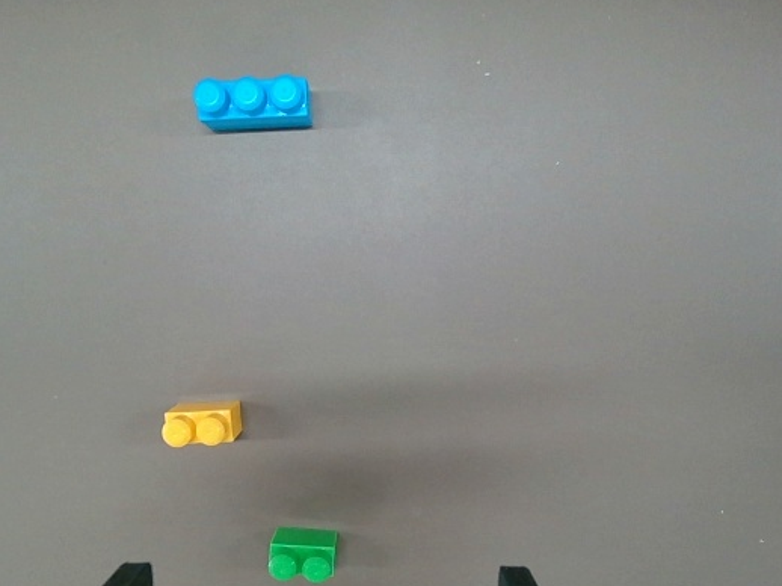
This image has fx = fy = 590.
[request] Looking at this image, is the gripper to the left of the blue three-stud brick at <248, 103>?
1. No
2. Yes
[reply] 1.
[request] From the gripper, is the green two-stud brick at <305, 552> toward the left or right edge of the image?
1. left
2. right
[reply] 1.
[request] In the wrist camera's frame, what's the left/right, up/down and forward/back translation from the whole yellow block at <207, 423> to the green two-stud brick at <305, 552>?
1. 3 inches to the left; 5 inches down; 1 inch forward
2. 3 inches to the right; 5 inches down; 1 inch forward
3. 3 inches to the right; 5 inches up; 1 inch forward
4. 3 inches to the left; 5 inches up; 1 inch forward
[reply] 2.
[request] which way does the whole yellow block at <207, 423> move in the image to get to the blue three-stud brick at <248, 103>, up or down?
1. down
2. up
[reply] 2.
